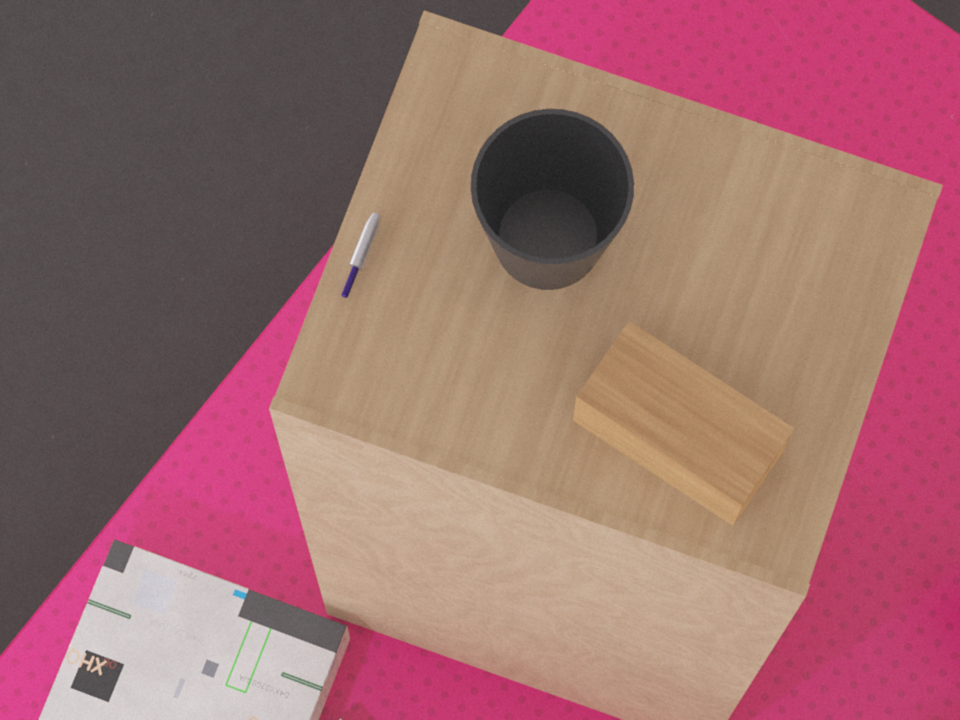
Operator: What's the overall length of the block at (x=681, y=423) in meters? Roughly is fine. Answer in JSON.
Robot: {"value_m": 0.1}
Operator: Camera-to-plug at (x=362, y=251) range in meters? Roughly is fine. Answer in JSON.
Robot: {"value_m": 1.6}
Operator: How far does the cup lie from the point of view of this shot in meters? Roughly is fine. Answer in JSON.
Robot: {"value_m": 1.6}
